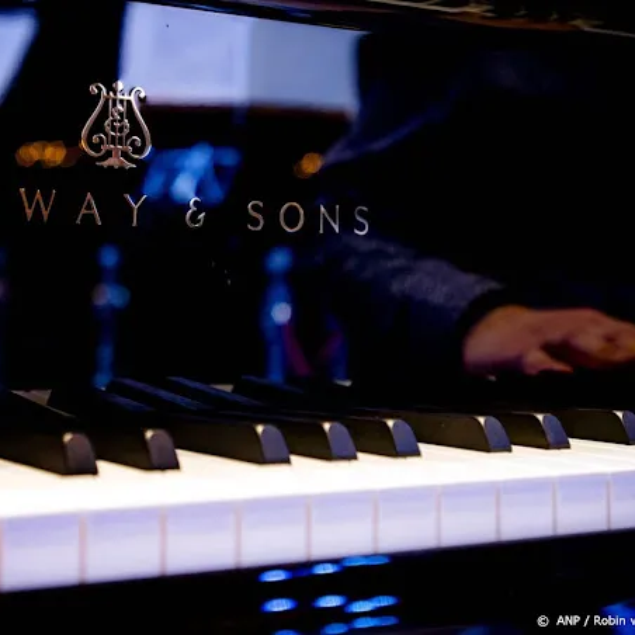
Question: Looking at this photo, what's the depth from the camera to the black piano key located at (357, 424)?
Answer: 20.8 in

